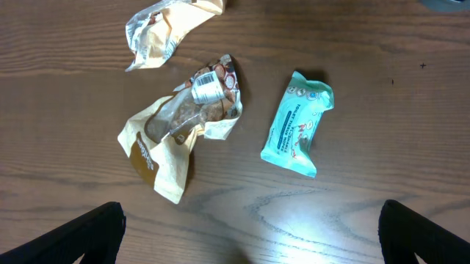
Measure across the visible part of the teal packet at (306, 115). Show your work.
Real size ≈ 11.3 cm
Edges: (286, 168), (320, 82)
Apparent size = sqrt((320 - 286)^2 + (168 - 82)^2) = 92 px
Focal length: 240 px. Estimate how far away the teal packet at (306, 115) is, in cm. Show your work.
Depth = focal length * real size / apparent size = 240 * 11.3 / 92 = 29.5 cm
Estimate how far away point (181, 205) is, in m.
0.371
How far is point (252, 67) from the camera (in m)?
0.341
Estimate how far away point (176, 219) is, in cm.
37.4
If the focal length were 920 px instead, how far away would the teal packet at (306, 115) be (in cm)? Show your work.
Depth = focal length * real size / apparent size = 920 * 11.3 / 92 = 113.0 cm
